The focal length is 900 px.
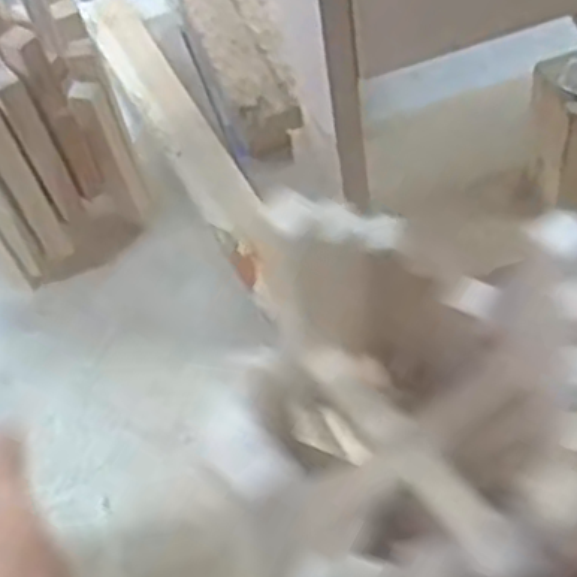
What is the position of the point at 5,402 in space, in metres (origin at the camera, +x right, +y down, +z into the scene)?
(-0.205, 0.083, 0.689)

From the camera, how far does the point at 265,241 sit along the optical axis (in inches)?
28.70

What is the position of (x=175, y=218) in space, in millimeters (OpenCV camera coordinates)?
(-92, -58, 764)

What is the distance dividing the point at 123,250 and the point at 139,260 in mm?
18

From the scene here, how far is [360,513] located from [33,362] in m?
0.40

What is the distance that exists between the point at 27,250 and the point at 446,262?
0.31 m

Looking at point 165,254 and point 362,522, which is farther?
point 165,254

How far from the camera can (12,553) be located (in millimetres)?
424

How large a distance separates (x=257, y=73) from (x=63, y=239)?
23.9 cm

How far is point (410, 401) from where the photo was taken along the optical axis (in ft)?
1.43

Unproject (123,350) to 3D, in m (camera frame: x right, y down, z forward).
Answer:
(-0.124, 0.047, 0.704)

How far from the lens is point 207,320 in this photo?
27.72 inches

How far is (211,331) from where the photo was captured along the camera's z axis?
0.70 m

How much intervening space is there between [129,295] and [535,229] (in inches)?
17.92

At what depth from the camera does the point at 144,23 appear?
91.0 centimetres

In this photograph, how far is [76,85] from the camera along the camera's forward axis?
65.1 cm

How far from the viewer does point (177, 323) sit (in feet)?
2.33

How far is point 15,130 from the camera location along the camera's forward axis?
60.9cm

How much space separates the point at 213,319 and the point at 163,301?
0.150ft
